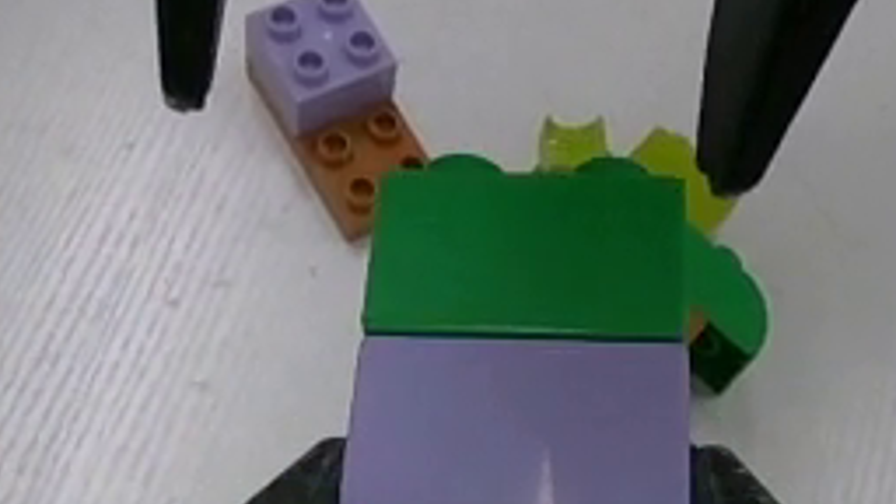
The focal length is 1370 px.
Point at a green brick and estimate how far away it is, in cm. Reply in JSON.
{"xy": [488, 253], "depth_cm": 13.5}
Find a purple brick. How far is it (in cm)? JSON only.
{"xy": [320, 57], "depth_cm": 37.6}
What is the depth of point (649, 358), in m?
0.13
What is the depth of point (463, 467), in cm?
12.4
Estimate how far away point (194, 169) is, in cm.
38.9
